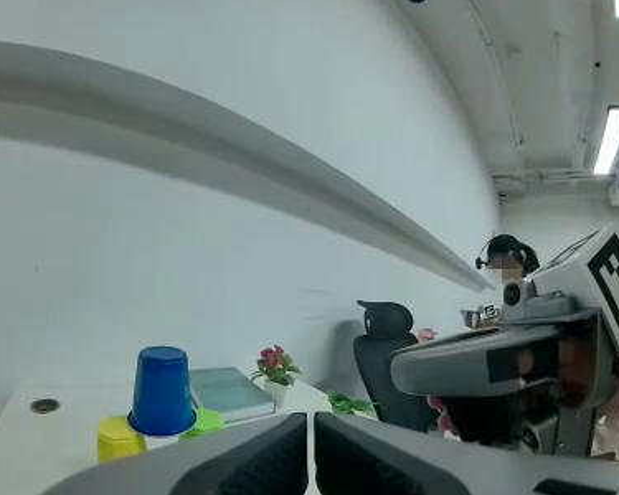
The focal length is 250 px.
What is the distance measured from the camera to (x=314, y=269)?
0.96 meters

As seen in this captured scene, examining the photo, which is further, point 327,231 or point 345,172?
point 327,231

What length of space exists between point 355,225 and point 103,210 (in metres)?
0.95

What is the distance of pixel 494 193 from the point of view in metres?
3.37

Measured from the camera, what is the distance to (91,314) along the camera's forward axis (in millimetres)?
470

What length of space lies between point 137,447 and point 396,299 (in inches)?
56.59

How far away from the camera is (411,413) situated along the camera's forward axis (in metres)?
0.77

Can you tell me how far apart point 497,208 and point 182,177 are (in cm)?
448.5

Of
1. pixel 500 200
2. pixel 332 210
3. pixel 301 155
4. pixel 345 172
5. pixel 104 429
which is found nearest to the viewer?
pixel 104 429

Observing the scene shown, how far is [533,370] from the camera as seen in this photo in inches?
3.78

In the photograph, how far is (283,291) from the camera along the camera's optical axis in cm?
86.2

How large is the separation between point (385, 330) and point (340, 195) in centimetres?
58.6

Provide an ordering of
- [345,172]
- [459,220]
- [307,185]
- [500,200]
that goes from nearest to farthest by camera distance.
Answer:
[345,172]
[307,185]
[459,220]
[500,200]

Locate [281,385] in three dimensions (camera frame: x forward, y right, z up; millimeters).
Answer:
(547, -70, -336)

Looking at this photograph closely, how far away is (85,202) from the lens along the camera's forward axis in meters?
0.48

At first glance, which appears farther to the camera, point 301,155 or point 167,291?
point 301,155

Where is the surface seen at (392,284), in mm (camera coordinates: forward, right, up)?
(1372, 472, -204)

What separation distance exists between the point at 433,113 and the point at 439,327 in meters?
1.71

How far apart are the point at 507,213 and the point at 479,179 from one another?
5.814 ft

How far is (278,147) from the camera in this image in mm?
744

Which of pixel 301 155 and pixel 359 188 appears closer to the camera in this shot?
pixel 301 155

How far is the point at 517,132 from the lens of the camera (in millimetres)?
2281

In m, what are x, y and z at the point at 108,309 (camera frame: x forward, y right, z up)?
(0.498, -0.494, -0.132)
